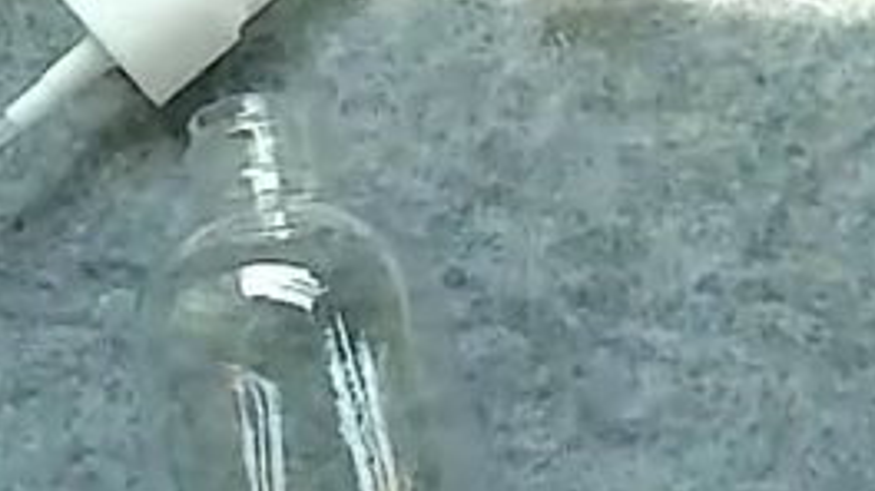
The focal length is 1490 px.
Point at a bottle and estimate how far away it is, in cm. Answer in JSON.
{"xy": [316, 479], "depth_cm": 21.3}
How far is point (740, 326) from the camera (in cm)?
21.2
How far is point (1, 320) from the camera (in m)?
0.223
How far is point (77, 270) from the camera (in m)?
0.224
